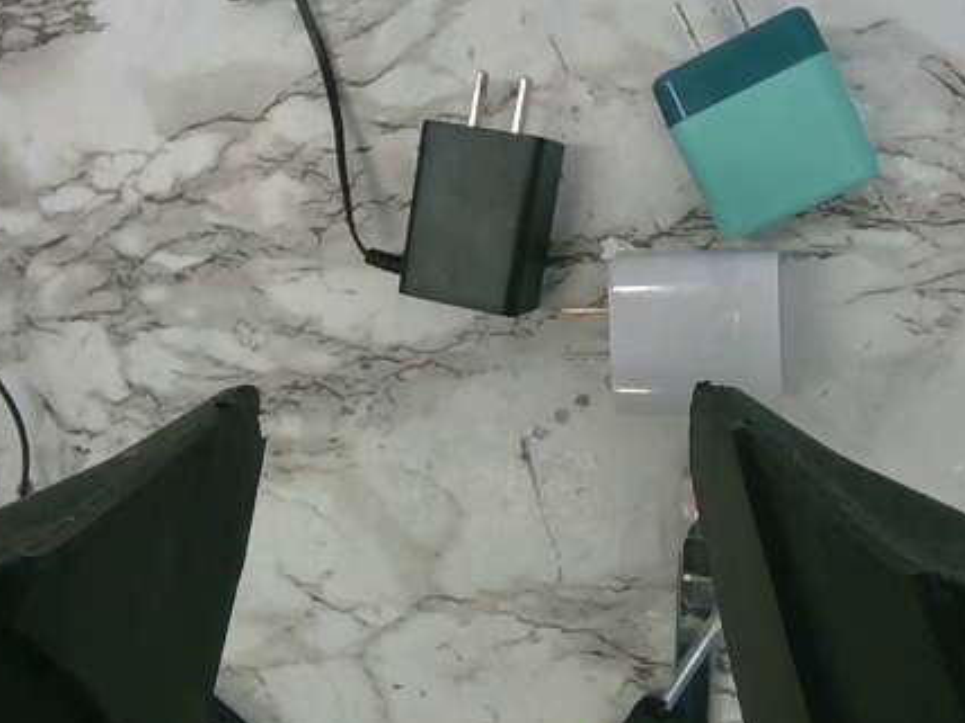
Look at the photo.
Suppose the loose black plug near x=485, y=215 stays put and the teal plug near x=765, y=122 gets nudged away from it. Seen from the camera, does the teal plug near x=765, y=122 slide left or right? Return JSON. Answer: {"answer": "right"}
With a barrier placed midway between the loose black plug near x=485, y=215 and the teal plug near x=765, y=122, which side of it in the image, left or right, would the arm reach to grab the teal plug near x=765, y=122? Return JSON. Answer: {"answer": "right"}
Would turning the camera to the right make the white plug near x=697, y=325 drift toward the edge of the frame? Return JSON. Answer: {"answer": "no"}
